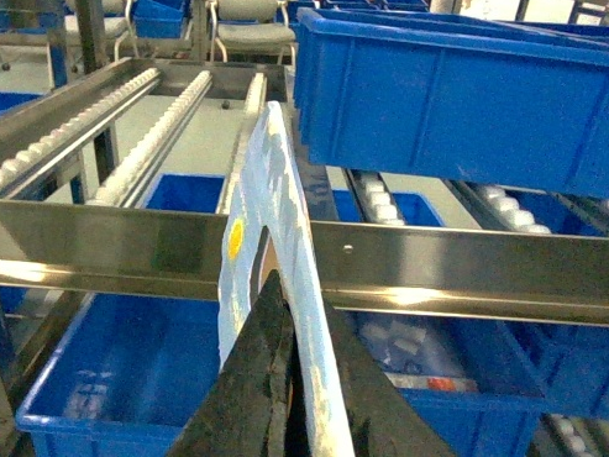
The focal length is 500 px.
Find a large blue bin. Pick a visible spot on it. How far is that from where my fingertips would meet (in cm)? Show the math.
Where the fingertips would meet: at (288, 282), depth ≈ 10.1 cm
Large blue bin: at (453, 99), depth ≈ 57.4 cm
Ahead = object depth - fingertip depth = 57.4 - 10.1 = 47.3 cm
Right of the fingertips ≈ 23.3 cm
Down from the fingertips ≈ -10.5 cm
Distance = √(ahead² + right² + down²) = √(47.3² + 23.3² + (-10.5)²) = 53.8 cm
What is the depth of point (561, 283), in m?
0.500
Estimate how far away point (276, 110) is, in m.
0.130
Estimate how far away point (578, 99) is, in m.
0.559
